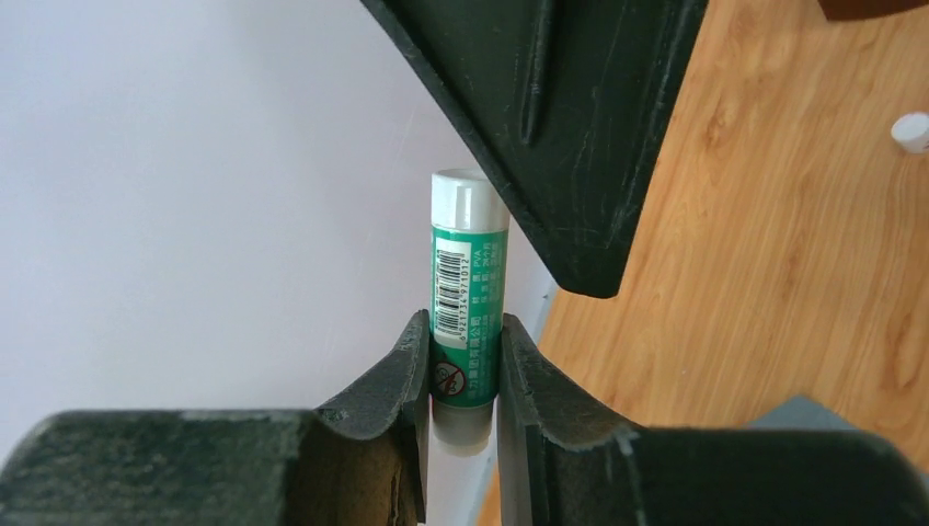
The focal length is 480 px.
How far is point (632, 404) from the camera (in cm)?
45.1
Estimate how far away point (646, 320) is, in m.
0.464
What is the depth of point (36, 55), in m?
0.375
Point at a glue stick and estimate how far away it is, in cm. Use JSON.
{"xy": [469, 208], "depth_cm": 10.7}
